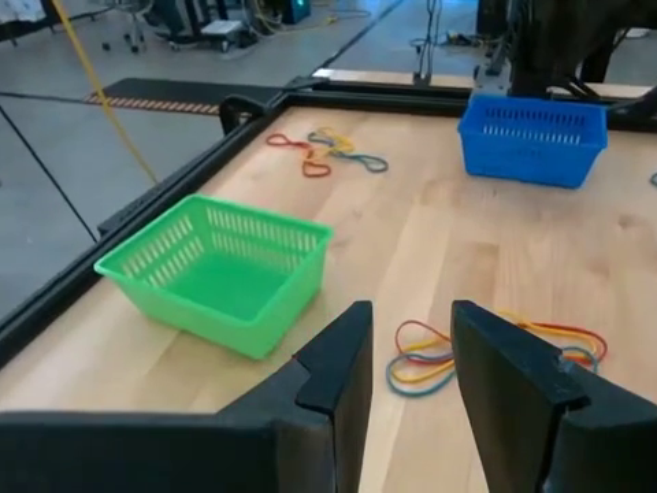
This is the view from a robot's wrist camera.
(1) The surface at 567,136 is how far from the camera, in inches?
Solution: 20.4 in, roughly.
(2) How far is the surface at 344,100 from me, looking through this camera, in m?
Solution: Its depth is about 0.691 m.
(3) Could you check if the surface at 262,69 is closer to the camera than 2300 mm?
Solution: No.
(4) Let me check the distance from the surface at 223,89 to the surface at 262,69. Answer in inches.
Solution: About 18.7 in, straight-line.
